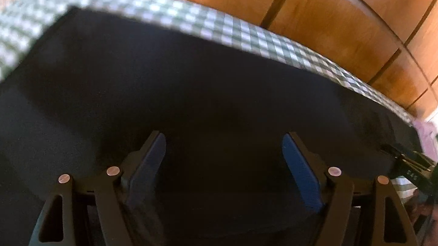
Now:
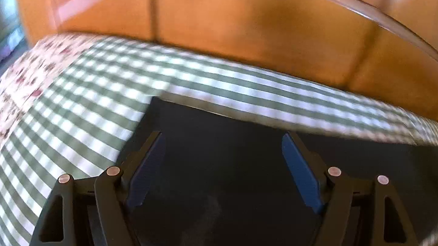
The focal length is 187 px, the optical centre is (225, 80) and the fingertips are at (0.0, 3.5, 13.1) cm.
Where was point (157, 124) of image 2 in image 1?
[68, 31]
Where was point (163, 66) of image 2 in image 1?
out of view
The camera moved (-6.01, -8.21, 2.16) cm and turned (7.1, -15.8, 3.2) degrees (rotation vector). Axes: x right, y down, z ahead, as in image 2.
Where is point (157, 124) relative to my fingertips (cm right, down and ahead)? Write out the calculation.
Match in image 1: (68, 31)
Lens distortion: too large to triangulate
Depth ≈ 19.7 cm
Right of the camera ≈ -7.7 cm
Down from the camera ≈ 4.9 cm
From the fingertips = (right, down, depth) − fingertips = (-7.7, 4.9, 19.7) − (0.0, 3.5, 13.1) = (-7.7, 1.4, 6.6) cm
Between the fingers? no
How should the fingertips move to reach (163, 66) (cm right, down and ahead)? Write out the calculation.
Match in image 1: out of view, so can't triangulate
Depth ≈ 28.1 cm
Right of the camera ≈ -9.6 cm
Down from the camera ≈ -2.2 cm
From the fingertips = (right, down, depth) − fingertips = (-9.6, -2.2, 28.1) − (0.0, 3.5, 13.1) = (-9.6, -5.7, 15.0) cm
Between the fingers? no
